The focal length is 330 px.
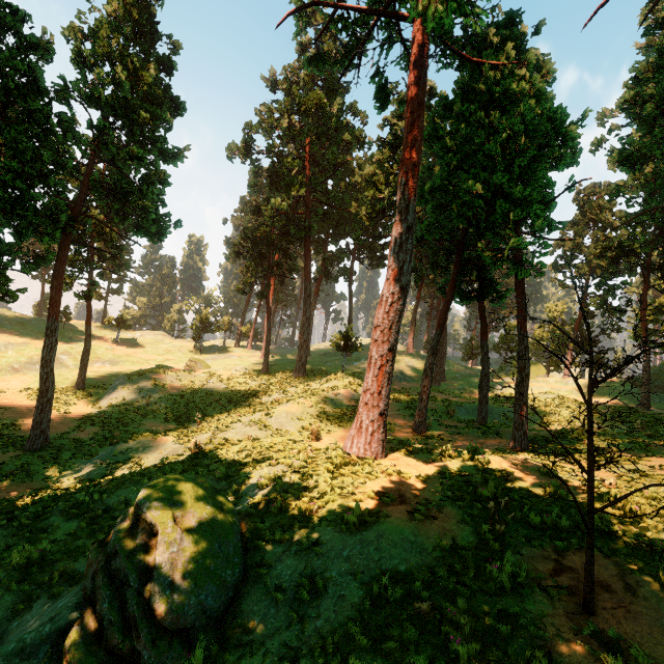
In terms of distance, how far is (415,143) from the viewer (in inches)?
526

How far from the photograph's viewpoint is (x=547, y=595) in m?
6.23

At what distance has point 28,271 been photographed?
2064cm

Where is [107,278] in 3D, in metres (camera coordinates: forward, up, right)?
(60.31, 9.71, -40.81)

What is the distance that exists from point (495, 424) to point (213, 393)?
24.3 metres

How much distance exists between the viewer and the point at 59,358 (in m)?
37.4

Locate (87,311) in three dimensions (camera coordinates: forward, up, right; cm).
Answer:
(3100, 189, -2281)

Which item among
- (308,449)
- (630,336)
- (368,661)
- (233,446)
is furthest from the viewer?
(630,336)

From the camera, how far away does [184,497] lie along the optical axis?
8.00 meters

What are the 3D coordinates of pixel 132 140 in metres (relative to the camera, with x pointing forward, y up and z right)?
(22.19, 12.79, -13.35)

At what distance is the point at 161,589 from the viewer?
6.42 m

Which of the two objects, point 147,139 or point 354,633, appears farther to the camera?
point 147,139

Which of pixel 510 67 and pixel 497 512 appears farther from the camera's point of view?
pixel 510 67

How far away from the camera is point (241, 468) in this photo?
13289 millimetres

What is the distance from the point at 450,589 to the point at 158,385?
29.9 metres

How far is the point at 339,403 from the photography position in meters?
23.4

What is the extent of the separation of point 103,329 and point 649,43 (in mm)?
93178

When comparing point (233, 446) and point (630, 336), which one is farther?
point (630, 336)

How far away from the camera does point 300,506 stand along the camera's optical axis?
9.23m

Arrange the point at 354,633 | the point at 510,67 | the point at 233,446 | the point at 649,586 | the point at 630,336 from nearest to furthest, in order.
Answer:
the point at 354,633 → the point at 649,586 → the point at 233,446 → the point at 510,67 → the point at 630,336

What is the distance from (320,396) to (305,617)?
1674 centimetres

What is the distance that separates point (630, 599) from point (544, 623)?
195cm

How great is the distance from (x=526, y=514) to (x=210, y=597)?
26.3 feet
